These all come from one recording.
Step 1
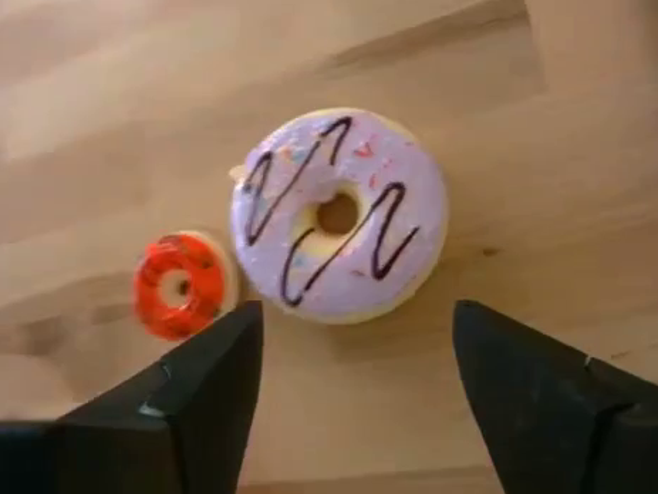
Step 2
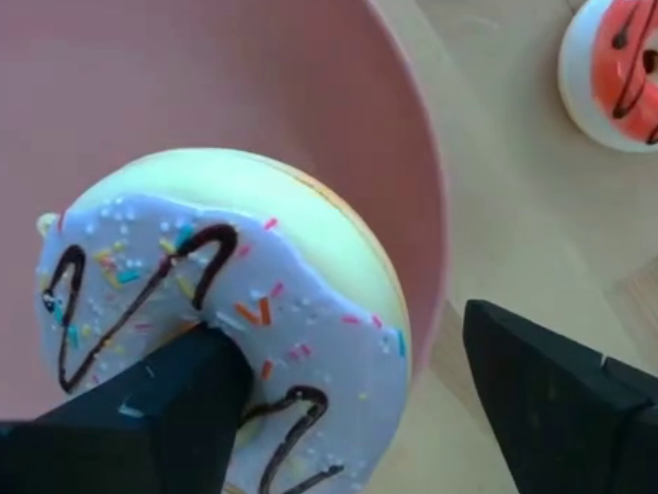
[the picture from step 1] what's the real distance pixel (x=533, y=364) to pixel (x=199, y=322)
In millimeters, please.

145 millimetres

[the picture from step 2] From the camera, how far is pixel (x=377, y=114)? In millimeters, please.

142 millimetres

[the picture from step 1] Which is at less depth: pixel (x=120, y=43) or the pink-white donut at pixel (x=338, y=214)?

The pink-white donut at pixel (x=338, y=214)

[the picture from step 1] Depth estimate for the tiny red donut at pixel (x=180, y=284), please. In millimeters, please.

197 millimetres

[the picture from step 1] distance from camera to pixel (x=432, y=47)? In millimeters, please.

194 millimetres

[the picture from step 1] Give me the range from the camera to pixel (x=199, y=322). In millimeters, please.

190 millimetres

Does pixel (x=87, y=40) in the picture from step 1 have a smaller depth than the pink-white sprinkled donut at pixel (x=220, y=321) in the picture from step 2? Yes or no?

No

